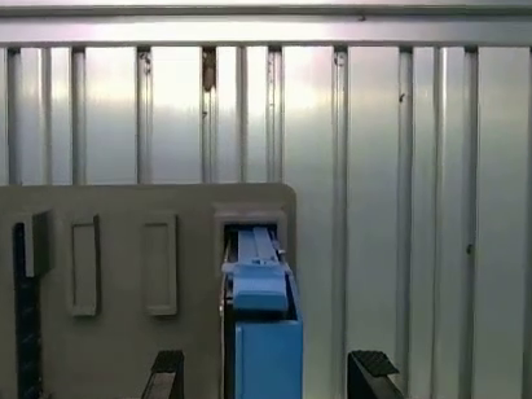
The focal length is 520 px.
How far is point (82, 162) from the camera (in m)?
0.32
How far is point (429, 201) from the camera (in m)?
0.32
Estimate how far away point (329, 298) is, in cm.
31.8
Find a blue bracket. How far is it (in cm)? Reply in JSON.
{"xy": [268, 337], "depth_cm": 15.6}
